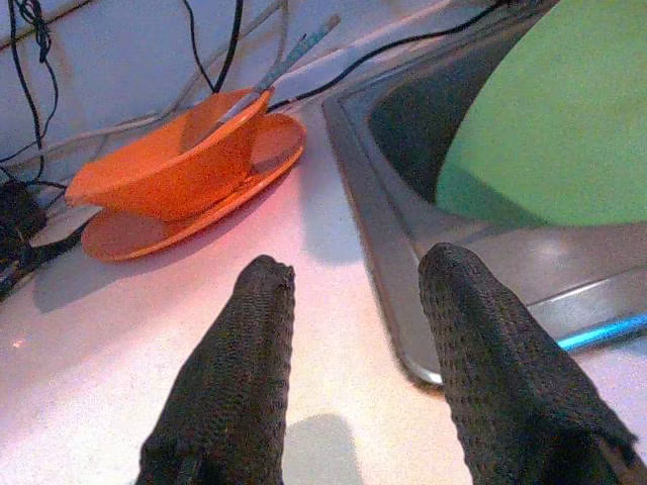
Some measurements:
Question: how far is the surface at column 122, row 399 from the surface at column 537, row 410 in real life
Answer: approximately 19.6 cm

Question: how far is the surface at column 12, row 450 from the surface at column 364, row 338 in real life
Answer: approximately 18.4 cm

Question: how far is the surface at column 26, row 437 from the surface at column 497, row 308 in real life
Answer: approximately 23.8 cm

